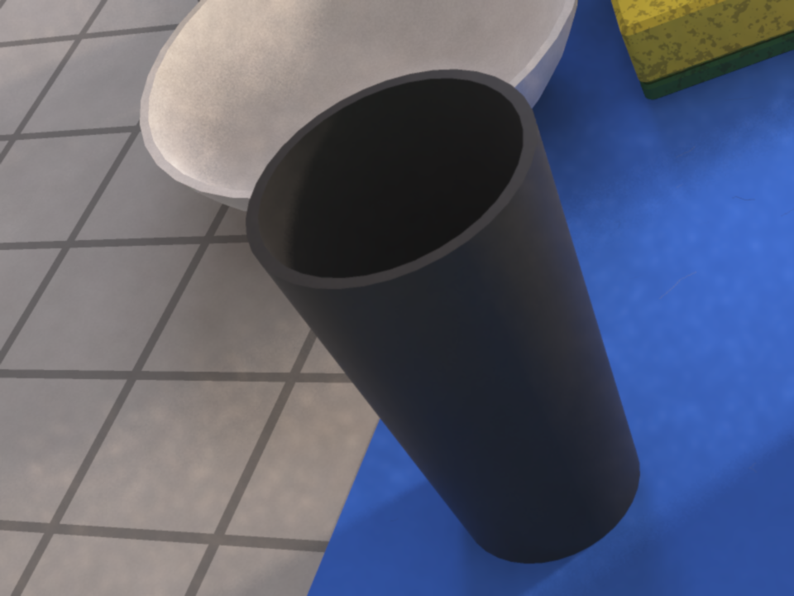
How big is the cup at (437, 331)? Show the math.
Actual span ≈ 12.1 cm
Edges: (364, 89), (507, 560)
Apparent span = √((507 − 364)² + (560 − 89)²) = 492 px
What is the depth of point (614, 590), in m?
0.429
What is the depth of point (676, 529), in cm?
43.4
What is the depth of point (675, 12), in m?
0.529
